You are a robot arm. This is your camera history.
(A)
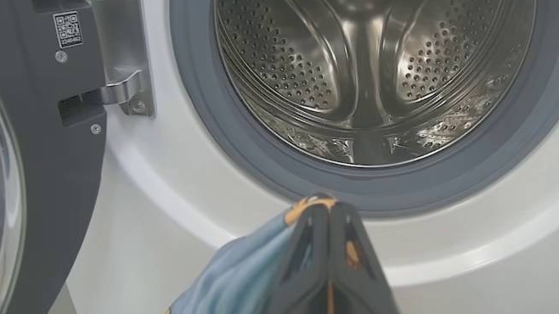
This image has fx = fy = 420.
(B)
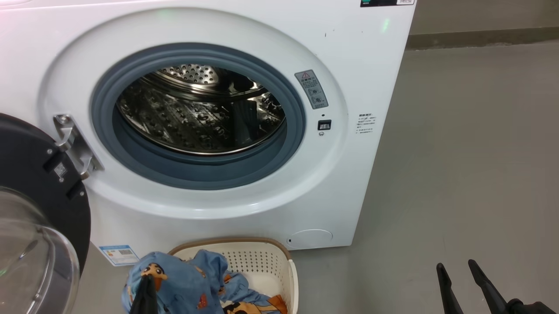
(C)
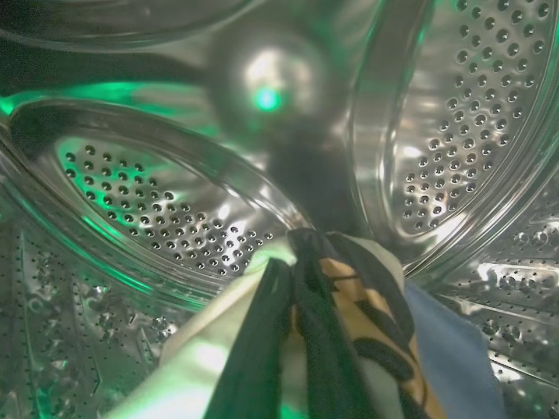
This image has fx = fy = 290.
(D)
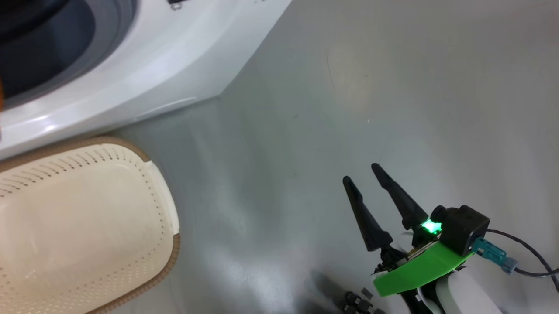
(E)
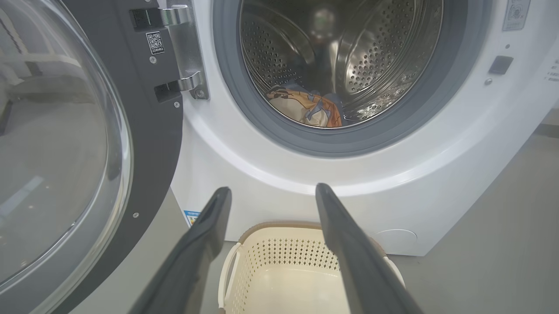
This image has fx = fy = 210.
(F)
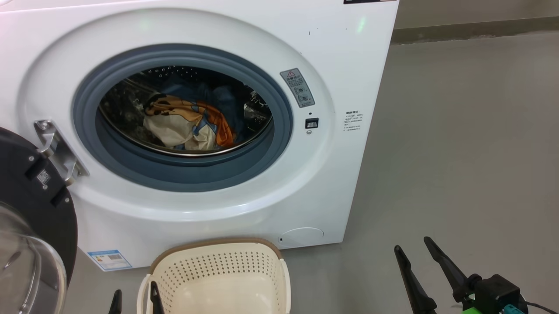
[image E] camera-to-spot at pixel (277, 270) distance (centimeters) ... 48.9
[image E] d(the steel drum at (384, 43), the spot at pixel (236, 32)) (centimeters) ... 48.3
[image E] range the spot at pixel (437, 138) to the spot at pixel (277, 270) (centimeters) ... 42.2
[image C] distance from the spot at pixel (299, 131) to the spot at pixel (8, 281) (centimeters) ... 27.3
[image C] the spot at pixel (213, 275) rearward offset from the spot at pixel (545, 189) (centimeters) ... 12.5
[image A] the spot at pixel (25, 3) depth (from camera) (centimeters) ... 23.4
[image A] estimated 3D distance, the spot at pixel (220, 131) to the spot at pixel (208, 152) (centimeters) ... 2.4
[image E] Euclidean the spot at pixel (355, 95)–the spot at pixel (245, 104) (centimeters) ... 44.2
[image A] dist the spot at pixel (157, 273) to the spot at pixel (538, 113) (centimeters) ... 38.8
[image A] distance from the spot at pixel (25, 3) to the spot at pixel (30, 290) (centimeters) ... 18.6
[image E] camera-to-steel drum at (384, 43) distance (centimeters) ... 56.8
